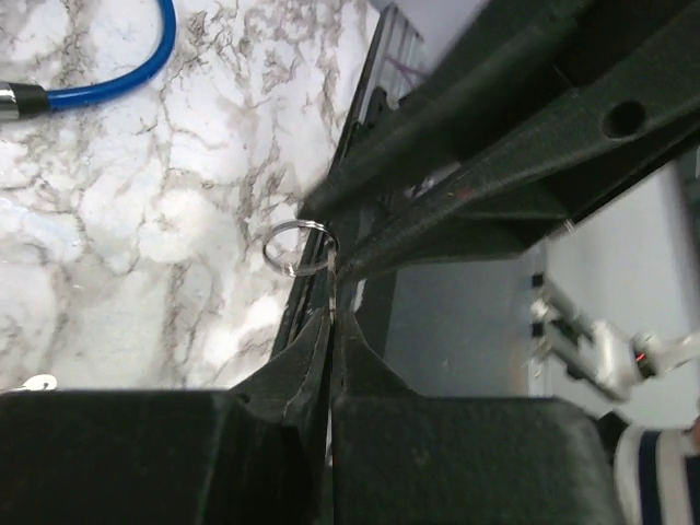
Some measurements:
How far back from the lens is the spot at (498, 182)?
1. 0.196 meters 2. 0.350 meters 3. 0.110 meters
3

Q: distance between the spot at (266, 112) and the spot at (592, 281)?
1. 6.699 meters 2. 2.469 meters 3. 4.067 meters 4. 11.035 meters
2

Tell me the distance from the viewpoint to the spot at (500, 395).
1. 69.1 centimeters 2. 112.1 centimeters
1

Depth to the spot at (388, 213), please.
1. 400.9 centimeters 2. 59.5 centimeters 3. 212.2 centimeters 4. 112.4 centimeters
2

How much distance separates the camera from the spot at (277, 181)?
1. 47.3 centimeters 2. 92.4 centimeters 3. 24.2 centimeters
1

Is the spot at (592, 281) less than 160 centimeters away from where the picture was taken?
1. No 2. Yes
1

